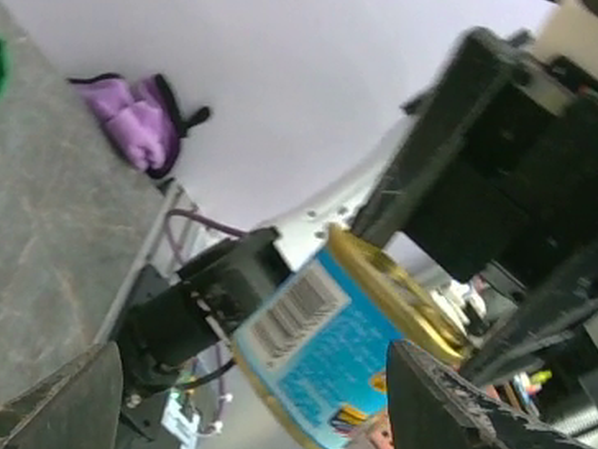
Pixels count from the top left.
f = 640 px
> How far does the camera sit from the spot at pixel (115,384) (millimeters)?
138 mm
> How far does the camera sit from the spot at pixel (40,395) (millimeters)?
102 mm
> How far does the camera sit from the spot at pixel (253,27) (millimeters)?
761 mm
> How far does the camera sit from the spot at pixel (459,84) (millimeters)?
240 mm
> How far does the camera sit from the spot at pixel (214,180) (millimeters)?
845 mm
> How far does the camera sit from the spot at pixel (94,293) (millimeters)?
537 mm
